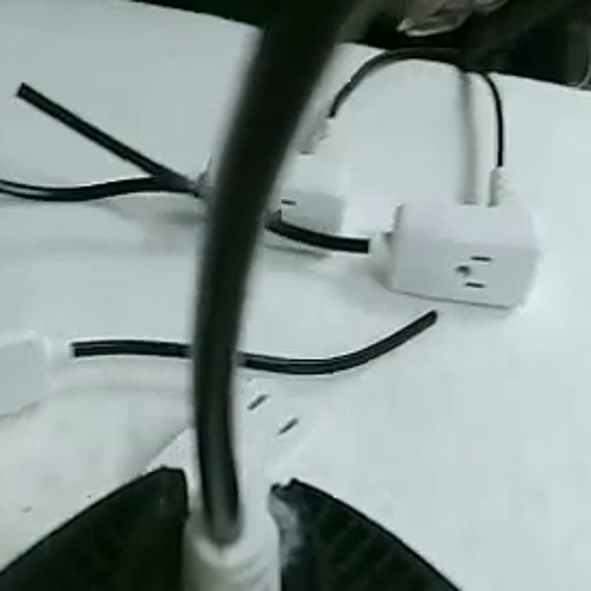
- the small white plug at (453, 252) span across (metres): 0.033
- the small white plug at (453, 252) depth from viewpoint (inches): 12.9
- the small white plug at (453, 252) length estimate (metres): 0.049
